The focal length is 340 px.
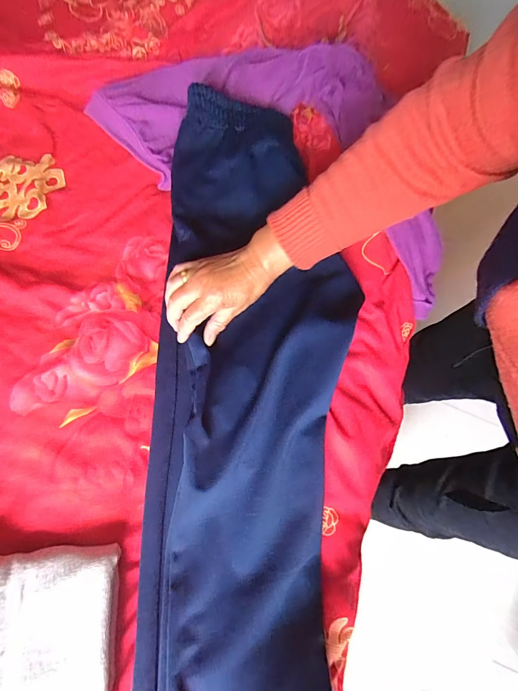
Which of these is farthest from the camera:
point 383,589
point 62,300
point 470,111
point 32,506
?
point 383,589

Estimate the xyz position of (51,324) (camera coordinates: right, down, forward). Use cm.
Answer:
(-27.2, -2.6, 39.8)

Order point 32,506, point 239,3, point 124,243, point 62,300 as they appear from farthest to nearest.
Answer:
1. point 239,3
2. point 124,243
3. point 62,300
4. point 32,506

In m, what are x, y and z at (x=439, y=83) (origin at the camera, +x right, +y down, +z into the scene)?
(0.134, -0.205, 0.299)

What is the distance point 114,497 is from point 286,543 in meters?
0.192

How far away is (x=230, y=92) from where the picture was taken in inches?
21.91

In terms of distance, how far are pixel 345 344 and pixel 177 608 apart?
1.075 feet

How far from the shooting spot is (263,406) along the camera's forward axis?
0.397m

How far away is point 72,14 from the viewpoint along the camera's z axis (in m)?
0.560

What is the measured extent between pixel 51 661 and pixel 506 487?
20.02 inches

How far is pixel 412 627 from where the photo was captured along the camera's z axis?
96.5 centimetres

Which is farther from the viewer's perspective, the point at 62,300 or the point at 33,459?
the point at 62,300

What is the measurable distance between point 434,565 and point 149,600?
3.439 feet

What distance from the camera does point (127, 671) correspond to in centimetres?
30.0

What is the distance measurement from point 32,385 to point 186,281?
223 millimetres

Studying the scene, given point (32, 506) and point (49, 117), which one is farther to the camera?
point (49, 117)

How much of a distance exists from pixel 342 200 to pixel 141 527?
398mm

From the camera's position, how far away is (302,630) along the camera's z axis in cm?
33.8

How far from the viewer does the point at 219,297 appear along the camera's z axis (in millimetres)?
373

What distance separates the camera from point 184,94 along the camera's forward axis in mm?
521

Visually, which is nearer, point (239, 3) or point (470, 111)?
point (470, 111)

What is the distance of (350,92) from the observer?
1.993 feet

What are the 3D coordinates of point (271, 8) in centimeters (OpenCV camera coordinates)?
(1.0, -62.5, 66.1)
